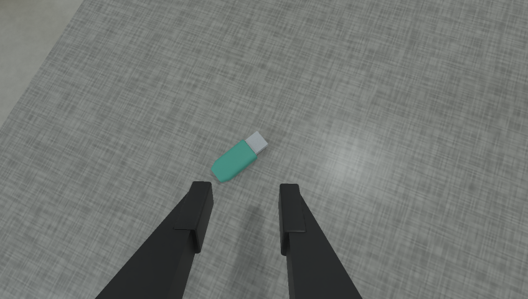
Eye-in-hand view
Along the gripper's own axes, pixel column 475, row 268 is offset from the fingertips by 5.8 inches right, 2.7 inches down and 0.2 inches forward.
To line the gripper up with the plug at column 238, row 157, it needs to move 0.4 inches left.
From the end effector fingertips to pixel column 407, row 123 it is 5.4 inches.
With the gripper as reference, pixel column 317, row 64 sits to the right.
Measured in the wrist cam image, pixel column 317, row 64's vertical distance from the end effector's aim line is 1.6 inches up.
